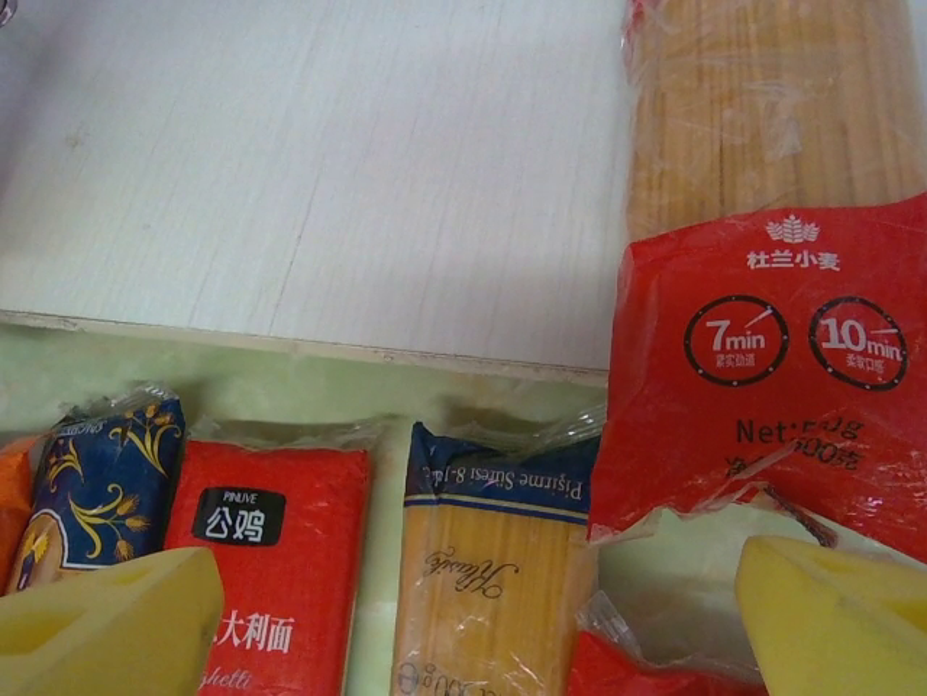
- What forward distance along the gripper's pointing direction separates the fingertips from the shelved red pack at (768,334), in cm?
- 4.2 cm
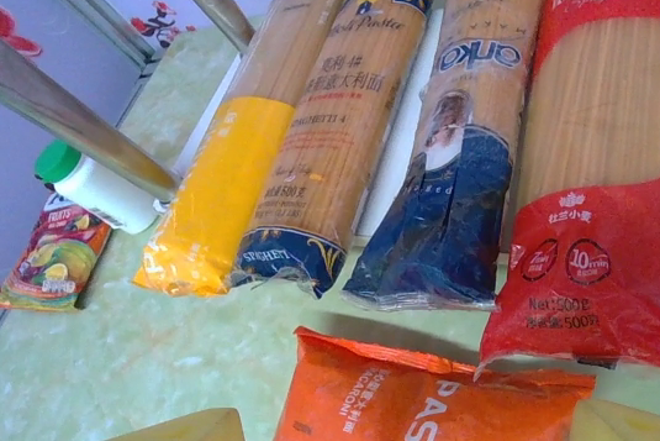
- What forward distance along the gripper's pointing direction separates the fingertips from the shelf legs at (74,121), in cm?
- 25.0 cm
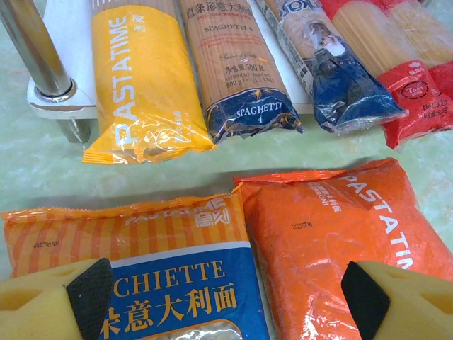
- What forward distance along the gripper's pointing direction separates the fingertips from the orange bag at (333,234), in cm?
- 10.2 cm
